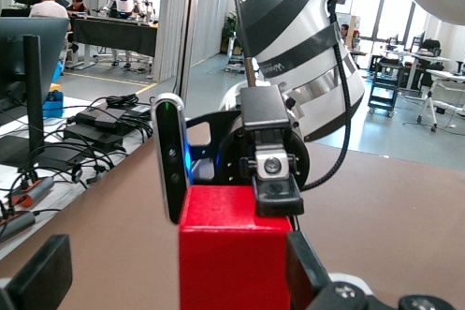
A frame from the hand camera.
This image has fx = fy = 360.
Input: From the tips of the fingers, how far is it to the red block at x=231, y=248? In cm, please. Tell me briefly.
Output: The red block at x=231, y=248 sits 3.4cm from the gripper's fingertips.
